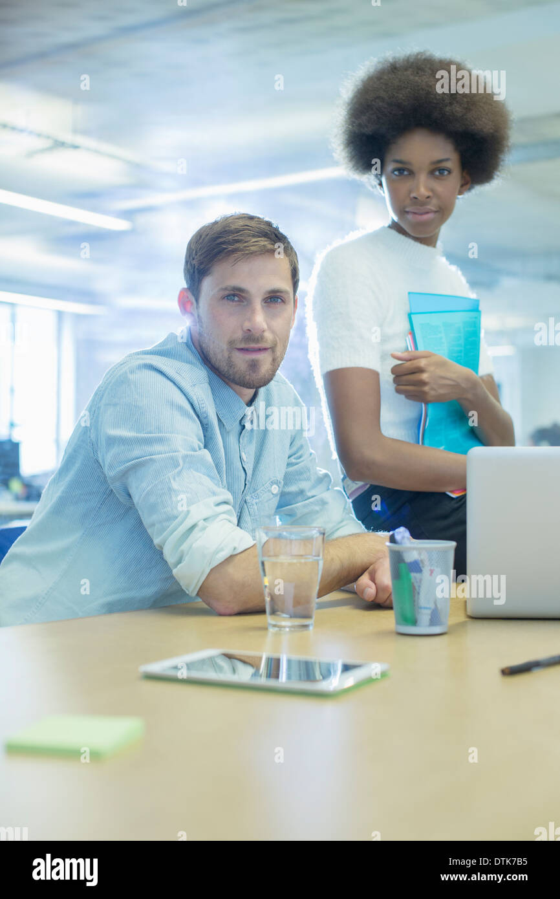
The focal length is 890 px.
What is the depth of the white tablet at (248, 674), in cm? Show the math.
Edge pixels: (151, 663), (371, 681)
Actual span parallel to the image plane: about 19.2 cm
Span in pixels = sqrt((371 - 151)^2 + (681 - 663)^2) = 221 px
Depth = focal length * actual span / span in pixels = 890 * 19.2 / 221 = 77.3 cm
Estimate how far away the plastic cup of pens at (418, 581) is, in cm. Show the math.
Edge pixels: (407, 531), (398, 633)
Actual span parallel to the image plane: about 11.4 cm
Span in pixels = sqrt((407 - 398)^2 + (633 - 531)^2) = 102 px
Depth = focal length * actual span / span in pixels = 890 * 11.4 / 102 = 99.5 cm
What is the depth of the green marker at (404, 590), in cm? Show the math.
Edge pixels: (400, 562), (406, 626)
Actual span parallel to the image plane: about 7.1 cm
Span in pixels = sqrt((406 - 400)^2 + (626 - 562)^2) = 64 px
Depth = focal length * actual span / span in pixels = 890 * 7.1 / 64 = 98.7 cm
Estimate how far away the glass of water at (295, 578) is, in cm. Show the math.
Edge pixels: (291, 526), (291, 629)
Actual span parallel to the image plane: about 11.8 cm
Span in pixels = 629 - 526 = 103 px
Depth = focal length * actual span / span in pixels = 890 * 11.8 / 103 = 102.0 cm
